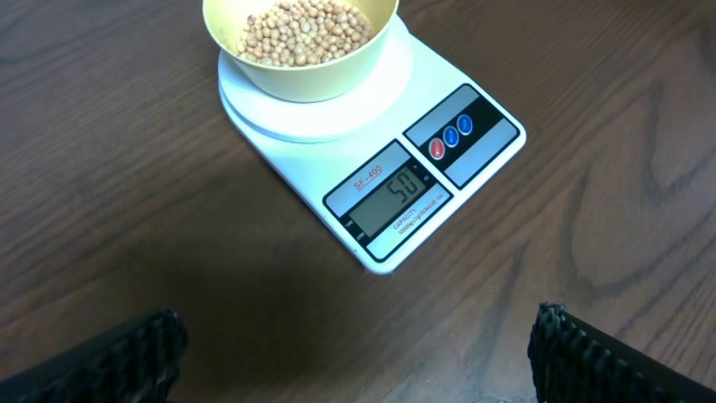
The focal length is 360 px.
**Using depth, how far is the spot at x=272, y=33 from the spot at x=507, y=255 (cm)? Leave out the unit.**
21.6

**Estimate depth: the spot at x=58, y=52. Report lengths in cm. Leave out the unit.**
31.5

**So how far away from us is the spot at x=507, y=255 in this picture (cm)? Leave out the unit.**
23.4

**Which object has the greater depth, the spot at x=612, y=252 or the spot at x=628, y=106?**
spot at x=628, y=106

